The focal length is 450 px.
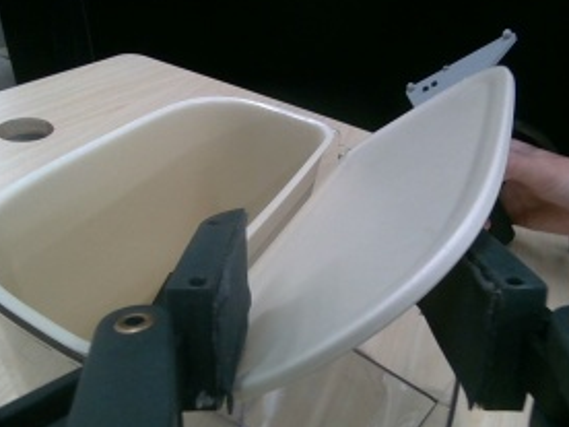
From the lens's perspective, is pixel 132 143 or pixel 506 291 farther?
pixel 132 143

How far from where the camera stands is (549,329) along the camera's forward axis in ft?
0.227

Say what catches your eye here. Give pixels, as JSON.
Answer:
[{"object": "smooth cream plastic lid", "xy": [390, 227]}]

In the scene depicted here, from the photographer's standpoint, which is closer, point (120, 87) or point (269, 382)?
point (269, 382)

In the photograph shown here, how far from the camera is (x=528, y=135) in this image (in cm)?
34.2

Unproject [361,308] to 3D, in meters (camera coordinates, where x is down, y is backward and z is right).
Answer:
(0.017, -0.079, 0.014)

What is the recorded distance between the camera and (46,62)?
4.864ft

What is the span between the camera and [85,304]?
18.9cm

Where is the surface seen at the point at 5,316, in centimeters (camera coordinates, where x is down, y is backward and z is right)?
(2.5, -11.0, -6.9)

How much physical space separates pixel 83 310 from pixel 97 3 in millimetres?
1358

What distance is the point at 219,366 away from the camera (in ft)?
0.252

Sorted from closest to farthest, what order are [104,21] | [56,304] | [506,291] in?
[506,291] < [56,304] < [104,21]

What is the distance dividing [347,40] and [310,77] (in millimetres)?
125

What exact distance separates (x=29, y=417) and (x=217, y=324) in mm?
30

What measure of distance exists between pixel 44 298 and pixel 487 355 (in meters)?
0.150

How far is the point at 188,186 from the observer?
0.234m

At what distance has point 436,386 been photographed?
0.276 m

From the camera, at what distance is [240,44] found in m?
1.102
